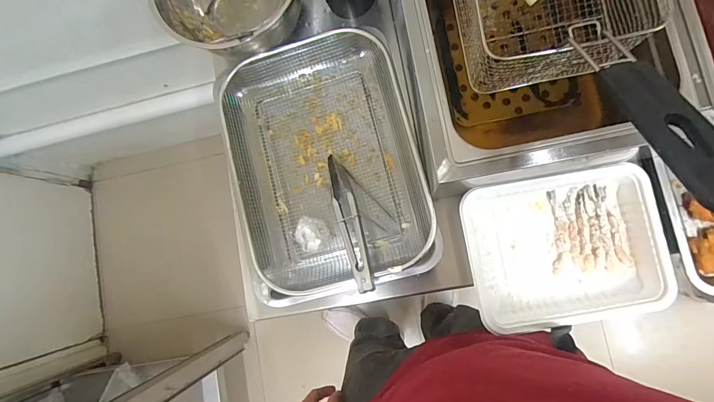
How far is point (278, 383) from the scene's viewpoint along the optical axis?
1369mm

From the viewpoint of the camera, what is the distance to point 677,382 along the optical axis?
1.227 meters

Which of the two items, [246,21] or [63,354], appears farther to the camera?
[63,354]

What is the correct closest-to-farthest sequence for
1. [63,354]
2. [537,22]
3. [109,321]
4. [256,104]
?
[537,22], [256,104], [63,354], [109,321]

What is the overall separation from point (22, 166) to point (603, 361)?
1.980 metres

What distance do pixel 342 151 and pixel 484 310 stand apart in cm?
31.8

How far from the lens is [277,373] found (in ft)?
4.505

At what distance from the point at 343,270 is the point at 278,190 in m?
0.169

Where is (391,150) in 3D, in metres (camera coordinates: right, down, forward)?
(0.056, -0.081, 0.607)

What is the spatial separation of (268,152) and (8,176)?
1.088 metres

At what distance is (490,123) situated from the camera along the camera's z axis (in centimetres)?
54.0

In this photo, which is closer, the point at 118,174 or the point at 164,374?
the point at 164,374

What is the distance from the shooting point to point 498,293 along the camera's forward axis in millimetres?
542

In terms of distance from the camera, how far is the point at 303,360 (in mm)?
1372

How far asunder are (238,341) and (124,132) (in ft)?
3.098

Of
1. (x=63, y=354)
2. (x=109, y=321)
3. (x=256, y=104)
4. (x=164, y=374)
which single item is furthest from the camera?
(x=109, y=321)

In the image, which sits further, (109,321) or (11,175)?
(109,321)

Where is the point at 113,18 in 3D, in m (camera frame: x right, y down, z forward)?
(-0.534, -0.399, 0.828)

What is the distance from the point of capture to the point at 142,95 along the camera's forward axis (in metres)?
1.079

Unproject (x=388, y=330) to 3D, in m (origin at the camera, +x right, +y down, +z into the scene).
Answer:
(0.095, 0.394, 1.158)

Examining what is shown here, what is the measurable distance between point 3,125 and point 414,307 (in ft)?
4.547

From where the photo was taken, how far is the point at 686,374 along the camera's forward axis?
1.224 metres

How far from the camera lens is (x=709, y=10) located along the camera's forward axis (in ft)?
1.652
